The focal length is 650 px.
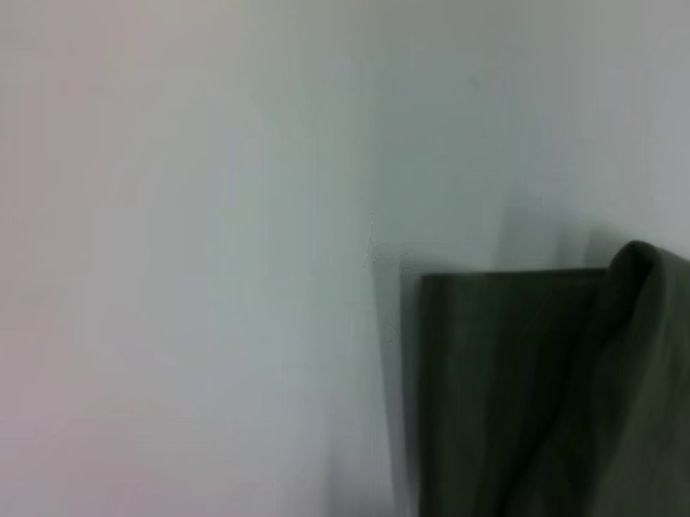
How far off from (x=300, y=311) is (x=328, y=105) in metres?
0.062

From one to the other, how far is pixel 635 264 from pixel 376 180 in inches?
3.67

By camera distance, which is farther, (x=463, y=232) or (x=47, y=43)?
(x=463, y=232)

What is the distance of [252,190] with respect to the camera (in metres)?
0.179

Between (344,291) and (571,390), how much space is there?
8.5 centimetres

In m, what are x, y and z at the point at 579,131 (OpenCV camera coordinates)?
(0.093, -0.050, 0.254)

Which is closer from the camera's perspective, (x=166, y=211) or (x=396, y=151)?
(x=166, y=211)

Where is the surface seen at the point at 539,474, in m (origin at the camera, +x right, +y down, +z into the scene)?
(0.063, 0.066, 0.207)

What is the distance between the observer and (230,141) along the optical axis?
177 millimetres

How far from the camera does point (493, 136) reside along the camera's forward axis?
0.230 m

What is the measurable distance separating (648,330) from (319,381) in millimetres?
107

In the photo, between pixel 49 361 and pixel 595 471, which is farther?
pixel 595 471

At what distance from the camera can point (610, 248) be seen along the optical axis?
0.257 metres

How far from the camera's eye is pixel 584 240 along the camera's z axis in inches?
9.82

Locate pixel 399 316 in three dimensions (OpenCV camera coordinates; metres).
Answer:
(0.019, 0.016, 0.201)

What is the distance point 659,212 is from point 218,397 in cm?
20.3

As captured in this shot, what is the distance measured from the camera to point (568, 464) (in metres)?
0.205

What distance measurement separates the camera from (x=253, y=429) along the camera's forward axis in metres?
0.173

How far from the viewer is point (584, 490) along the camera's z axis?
0.201 meters

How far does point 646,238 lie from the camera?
10.58 inches

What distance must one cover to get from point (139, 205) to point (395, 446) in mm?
101
